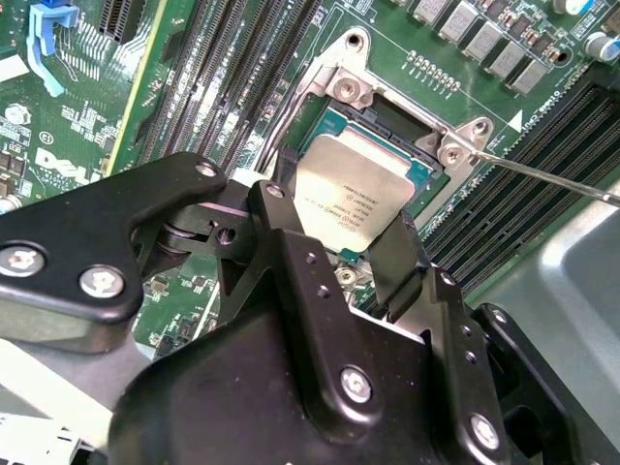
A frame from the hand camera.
Are the camera and the spot at (337,112) separated by more than 30 centimeters? (Y/N) N
Measure the straight-line distance from the spot at (371,256) to the cpu seen at (354,184). In cm, please. It's about 3.2 centimeters.
How far away does the cpu seen at (354,184) sit from the point where this was shot, in cm? 14.2 centimeters from the camera.
